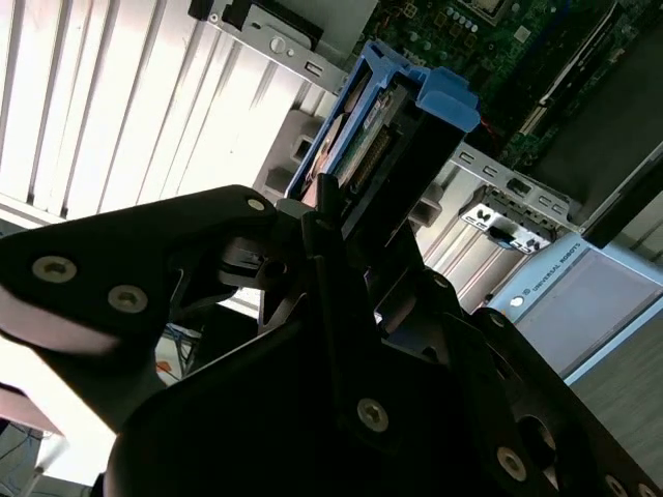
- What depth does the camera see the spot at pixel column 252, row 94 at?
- From the viewpoint of this photo, the spot at pixel column 252, row 94 is 43.9cm away.
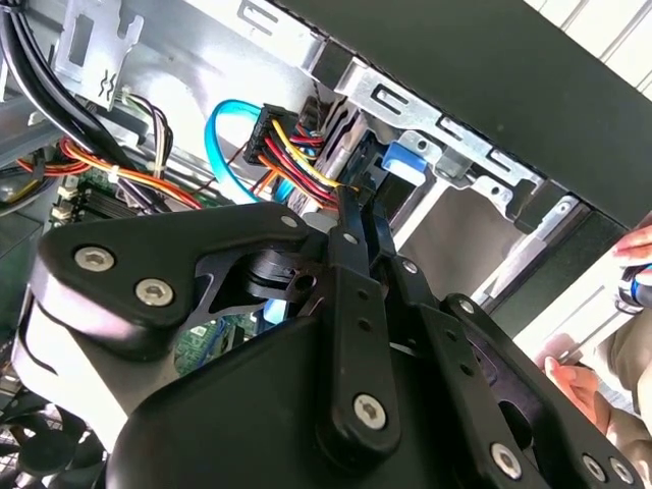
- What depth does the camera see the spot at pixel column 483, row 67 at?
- From the viewpoint of this photo, the spot at pixel column 483, row 67 is 12.1cm away.
